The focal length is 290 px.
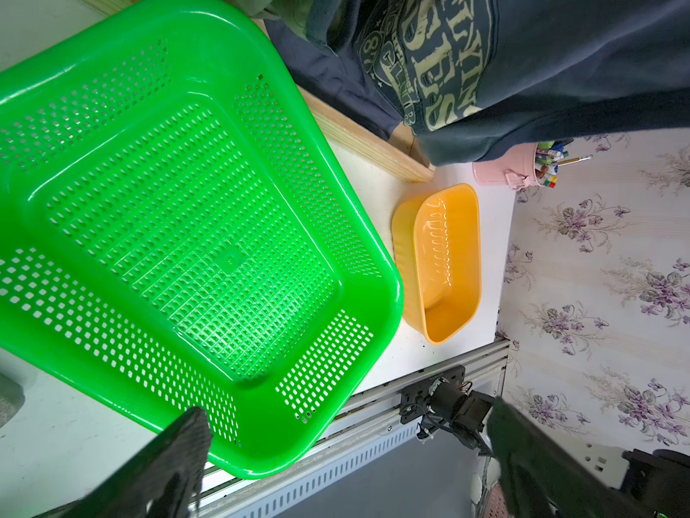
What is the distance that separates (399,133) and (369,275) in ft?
0.716

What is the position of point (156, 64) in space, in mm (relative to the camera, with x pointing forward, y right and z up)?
(232, -150, 144)

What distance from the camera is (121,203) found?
0.277m

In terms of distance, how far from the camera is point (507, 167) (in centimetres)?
52.2

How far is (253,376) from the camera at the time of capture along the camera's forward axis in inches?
15.11

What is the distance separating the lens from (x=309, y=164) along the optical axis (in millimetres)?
299

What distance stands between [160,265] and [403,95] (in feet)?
0.934

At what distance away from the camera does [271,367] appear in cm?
39.6

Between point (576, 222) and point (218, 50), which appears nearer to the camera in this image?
point (218, 50)

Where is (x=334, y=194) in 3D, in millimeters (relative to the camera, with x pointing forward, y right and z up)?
(308, -12, 65)

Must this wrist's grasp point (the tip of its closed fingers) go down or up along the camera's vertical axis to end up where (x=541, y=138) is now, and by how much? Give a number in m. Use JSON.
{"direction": "up", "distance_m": 0.136}

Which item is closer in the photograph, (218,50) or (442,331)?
(218,50)

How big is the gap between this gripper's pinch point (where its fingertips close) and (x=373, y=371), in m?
0.442

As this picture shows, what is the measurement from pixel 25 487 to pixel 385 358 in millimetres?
448

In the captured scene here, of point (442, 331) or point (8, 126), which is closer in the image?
point (8, 126)

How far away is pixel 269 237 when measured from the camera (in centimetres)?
36.3

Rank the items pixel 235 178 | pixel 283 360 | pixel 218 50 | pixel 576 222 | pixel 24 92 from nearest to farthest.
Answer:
pixel 24 92 → pixel 218 50 → pixel 235 178 → pixel 283 360 → pixel 576 222

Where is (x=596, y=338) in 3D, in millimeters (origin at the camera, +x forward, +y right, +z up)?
(649, 573, -169)

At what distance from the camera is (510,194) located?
26.55 inches

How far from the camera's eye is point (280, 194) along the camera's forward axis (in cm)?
35.8

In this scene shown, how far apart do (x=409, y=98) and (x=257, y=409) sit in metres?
0.364

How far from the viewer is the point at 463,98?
222 mm

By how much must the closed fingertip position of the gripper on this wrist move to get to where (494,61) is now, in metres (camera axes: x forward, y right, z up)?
(0.098, 0.100, 0.175)

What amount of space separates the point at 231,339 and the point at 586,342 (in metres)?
0.771

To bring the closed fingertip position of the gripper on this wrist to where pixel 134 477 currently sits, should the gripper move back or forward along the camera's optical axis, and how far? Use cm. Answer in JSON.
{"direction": "back", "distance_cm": 2.9}

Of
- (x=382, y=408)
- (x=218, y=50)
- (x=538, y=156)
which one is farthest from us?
(x=382, y=408)

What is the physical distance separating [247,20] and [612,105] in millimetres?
261
